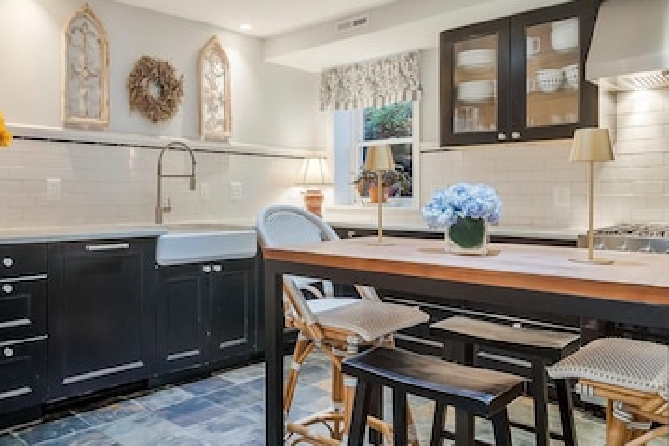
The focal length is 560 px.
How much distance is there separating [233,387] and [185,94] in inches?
83.3

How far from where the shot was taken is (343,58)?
4.69 metres

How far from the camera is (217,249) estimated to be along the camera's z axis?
136 inches

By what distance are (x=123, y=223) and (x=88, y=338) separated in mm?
997

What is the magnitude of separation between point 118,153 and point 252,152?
123cm

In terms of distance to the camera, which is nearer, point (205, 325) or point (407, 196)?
point (205, 325)

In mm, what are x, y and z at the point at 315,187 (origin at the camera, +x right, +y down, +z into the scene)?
(-189, -321, 5080)

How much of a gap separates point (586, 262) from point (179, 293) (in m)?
2.28

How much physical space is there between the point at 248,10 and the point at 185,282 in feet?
6.43

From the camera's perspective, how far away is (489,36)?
379 centimetres

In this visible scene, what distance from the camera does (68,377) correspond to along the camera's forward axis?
278cm

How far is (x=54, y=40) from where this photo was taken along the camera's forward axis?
3249 millimetres

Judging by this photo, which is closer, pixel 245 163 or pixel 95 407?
pixel 95 407

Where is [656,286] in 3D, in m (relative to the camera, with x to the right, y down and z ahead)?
(0.66, 0.13, 1.31)

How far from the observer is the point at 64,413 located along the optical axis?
9.28 feet

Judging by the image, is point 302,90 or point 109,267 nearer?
point 109,267

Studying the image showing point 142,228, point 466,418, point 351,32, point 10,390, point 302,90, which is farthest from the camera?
point 302,90

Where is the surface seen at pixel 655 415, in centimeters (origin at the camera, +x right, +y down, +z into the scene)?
(75, 46, 150)

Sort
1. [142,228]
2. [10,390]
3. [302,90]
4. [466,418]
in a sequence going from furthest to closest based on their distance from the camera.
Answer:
[302,90], [142,228], [10,390], [466,418]

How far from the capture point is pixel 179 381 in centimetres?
338

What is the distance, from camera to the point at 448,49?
3950mm

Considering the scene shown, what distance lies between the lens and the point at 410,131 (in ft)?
15.4

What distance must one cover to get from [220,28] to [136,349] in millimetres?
2546
